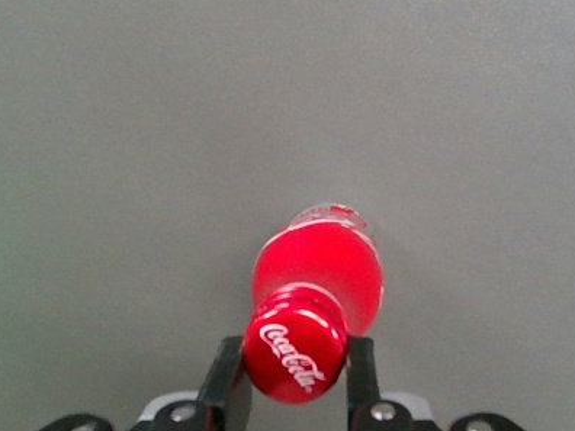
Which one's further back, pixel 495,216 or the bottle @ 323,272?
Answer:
It's pixel 495,216.
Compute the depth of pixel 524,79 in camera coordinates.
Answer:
Roughly 306 mm from the viewpoint.
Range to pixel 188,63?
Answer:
It's roughly 327 mm from the lens.
